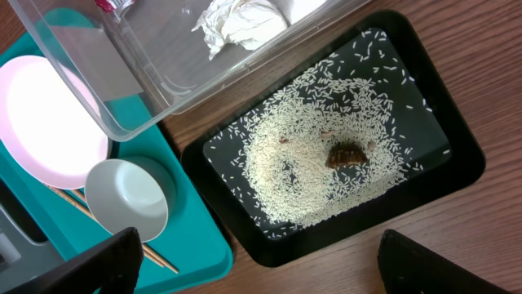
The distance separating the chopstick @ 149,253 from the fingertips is thirty-nine centimetres.
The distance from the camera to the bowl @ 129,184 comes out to thirty-eight centimetres.
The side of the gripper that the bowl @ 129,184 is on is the left.
